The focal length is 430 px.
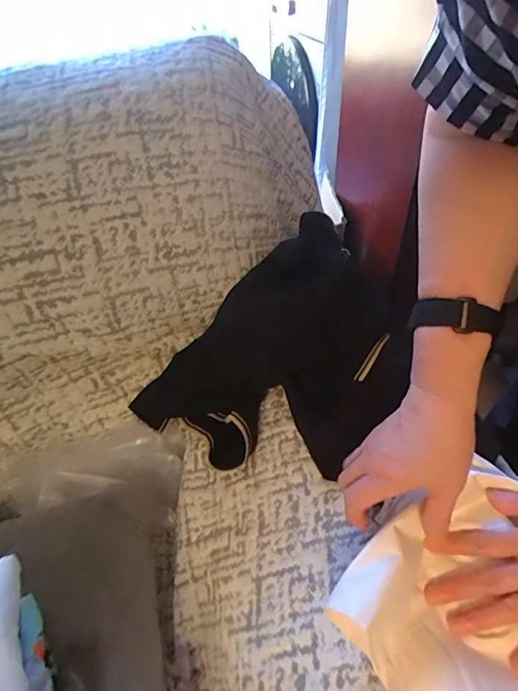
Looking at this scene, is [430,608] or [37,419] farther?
[37,419]

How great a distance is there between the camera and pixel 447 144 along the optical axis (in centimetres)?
32.4

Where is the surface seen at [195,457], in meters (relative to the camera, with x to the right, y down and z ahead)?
(-0.080, 0.143, 0.549)

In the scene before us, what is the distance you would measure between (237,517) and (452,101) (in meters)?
0.43

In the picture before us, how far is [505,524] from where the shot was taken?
39.1 centimetres

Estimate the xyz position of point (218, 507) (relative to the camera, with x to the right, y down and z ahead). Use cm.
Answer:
(-4.7, 18.7, 49.9)

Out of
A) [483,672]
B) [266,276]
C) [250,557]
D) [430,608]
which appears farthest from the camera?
[266,276]

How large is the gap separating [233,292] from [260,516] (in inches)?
10.56

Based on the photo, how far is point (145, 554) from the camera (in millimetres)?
490

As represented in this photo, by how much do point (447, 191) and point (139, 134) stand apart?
1.133 ft

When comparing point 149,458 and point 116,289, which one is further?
point 149,458

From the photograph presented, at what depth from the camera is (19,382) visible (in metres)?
0.51

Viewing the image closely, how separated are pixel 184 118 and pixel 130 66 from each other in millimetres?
91

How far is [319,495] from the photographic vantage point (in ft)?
1.48

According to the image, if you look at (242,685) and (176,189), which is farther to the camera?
(176,189)

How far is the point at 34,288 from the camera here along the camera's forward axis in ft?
1.49

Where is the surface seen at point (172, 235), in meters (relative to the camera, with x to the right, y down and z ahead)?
(-0.101, -0.129, 0.506)

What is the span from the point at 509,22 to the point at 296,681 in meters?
0.49

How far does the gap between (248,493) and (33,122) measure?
0.47 m

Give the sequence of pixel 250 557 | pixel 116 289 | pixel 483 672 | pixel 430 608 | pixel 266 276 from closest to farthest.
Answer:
1. pixel 483 672
2. pixel 430 608
3. pixel 250 557
4. pixel 116 289
5. pixel 266 276

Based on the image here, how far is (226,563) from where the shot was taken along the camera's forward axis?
45.6 centimetres

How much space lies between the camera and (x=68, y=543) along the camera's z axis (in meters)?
0.46

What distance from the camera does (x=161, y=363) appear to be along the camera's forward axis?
1.869ft
